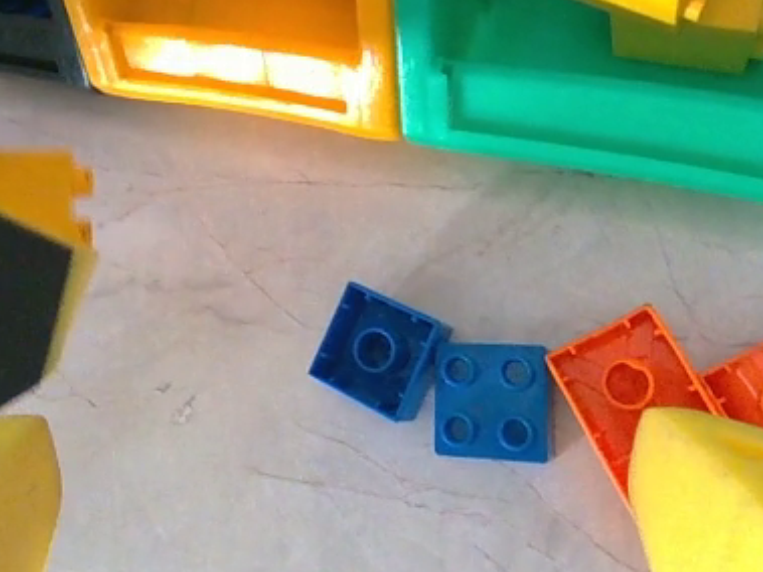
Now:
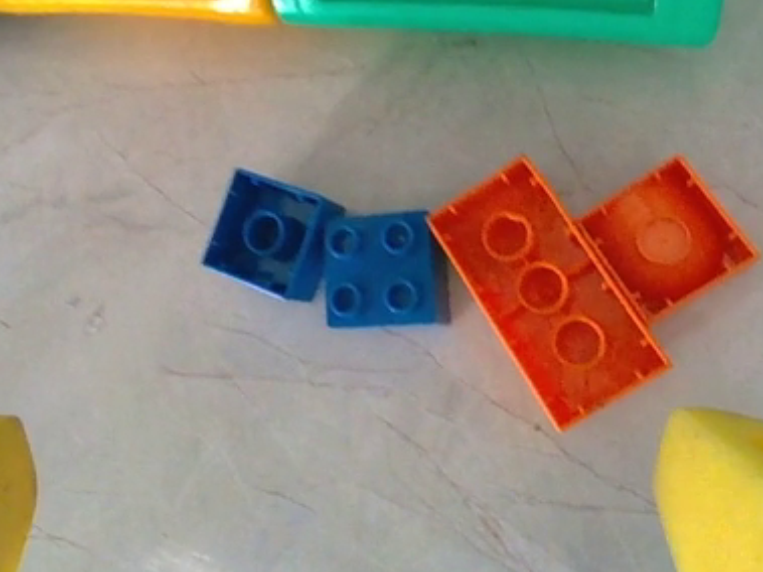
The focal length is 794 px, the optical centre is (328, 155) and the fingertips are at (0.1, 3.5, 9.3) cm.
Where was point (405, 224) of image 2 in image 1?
[523, 360]
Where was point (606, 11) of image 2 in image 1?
[745, 173]
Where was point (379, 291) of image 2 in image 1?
[493, 424]
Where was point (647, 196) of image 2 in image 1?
out of view
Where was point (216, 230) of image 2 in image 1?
[324, 341]
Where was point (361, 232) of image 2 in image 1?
[477, 363]
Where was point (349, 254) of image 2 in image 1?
[463, 384]
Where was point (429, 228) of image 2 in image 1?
[547, 365]
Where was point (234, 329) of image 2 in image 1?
[329, 437]
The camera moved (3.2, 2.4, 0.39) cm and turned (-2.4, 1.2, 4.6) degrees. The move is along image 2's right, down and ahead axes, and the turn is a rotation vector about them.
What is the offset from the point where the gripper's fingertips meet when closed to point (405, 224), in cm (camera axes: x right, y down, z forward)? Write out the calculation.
Same point in image 1: (523, 360)
Lens distortion: small
With the camera's turn undone = (523, 360) rotated by (2.4, -1.2, -4.6) degrees = (518, 309)
Parallax in x = 518 - 405 = 113 px
Pixels from centre = 518 - 328 = 190 px
Depth = (focal length × move right - pixels from centre × move ahead) / parallax = (794 × 3.2 - 190 × 0.39) / 113 = (2540.8 - 74.1) / 113 = 2466.7 / 113 = 21.8 cm
Right of the camera = (x - centre x) × depth / focal length = (405 - 328) × 21.8 / 794 = 2.1 cm
Down from the camera = (y - centre y) × depth / focal length = (224 - 155) × 21.8 / 794 = 1.9 cm
From the fingertips = (right, down, depth) - fingertips = (2.1, 1.9, 21.8) - (0.1, 3.5, 9.3) = (2.0, -1.6, 12.5) cm
Would closing now pinch that exact spot? no
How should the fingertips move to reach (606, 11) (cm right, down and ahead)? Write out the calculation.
Same point in image 1: (745, 173)
Lens distortion: small
With the camera's turn undone = (745, 173) rotated by (2.4, -1.2, -4.6) degrees = (723, 107)
Parallax in x = 723 - 606 = 117 px
Pixels from centre = 723 - 328 = 395 px
Depth = (focal length × move right - pixels from centre × move ahead) / parallax = (794 × 3.2 - 395 × 0.39) / 117 = (2540.8 - 154.05) / 117 = 2386.75 / 117 = 20.4 cm
Right of the camera = (x - centre x) × depth / focal length = (606 - 328) × 20.4 / 794 = 7.1 cm
Down from the camera = (y - centre y) × depth / focal length = (11 - 155) × 20.4 / 794 = -3.7 cm
From the fingertips = (right, down, depth) - fingertips = (7.1, -3.7, 20.4) - (0.1, 3.5, 9.3) = (7.0, -7.2, 11.1) cm
Would closing now pinch that exact spot? no
